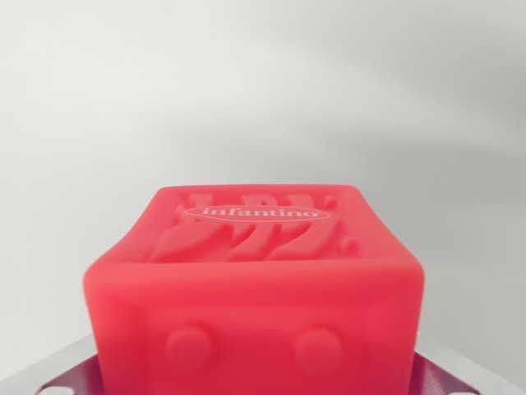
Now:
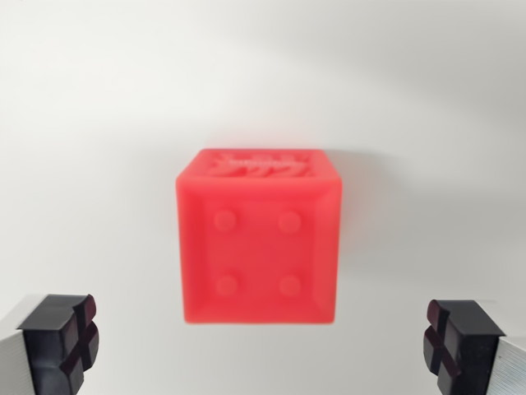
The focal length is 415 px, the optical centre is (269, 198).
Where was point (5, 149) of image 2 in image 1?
[77, 105]
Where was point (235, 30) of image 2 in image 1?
[264, 13]
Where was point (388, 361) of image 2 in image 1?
hidden
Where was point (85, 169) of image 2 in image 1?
[140, 123]
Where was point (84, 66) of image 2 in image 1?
[143, 39]
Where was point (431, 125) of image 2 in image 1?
[418, 92]
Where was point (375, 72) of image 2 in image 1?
[373, 48]
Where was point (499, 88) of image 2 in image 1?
[471, 62]
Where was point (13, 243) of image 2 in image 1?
[78, 184]
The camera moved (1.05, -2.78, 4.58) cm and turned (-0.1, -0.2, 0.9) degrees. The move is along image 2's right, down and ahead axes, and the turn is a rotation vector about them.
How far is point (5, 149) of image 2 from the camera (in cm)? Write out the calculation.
Match in image 1: (77, 105)
Lens distortion: small
With the camera's turn undone = (77, 105) rotated by (0.1, 0.2, -0.9) degrees = (77, 107)
Disparity in x = 77 - 5 = 72 px
Pixels from centre = 77 - 269 = -192 px
Depth = (focal length · move right - pixels from centre · move ahead) / disparity = (415 · 1.05 - (-192) · 4.58) / 72 = (435.75 - (-879.36)) / 72 = 1315.11 / 72 = 18.3 cm
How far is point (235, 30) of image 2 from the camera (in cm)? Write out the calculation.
Match in image 1: (264, 13)
Lens distortion: small
With the camera's turn undone = (264, 13) rotated by (0.1, 0.2, -0.9) degrees = (263, 12)
Disparity in x = 263 - 235 = 28 px
Pixels from centre = 263 - 269 = -6 px
Depth = (focal length · move right - pixels from centre · move ahead) / disparity = (415 · 1.05 - (-6) · 4.58) / 28 = (435.75 - (-27.48)) / 28 = 463.23 / 28 = 16.5 cm
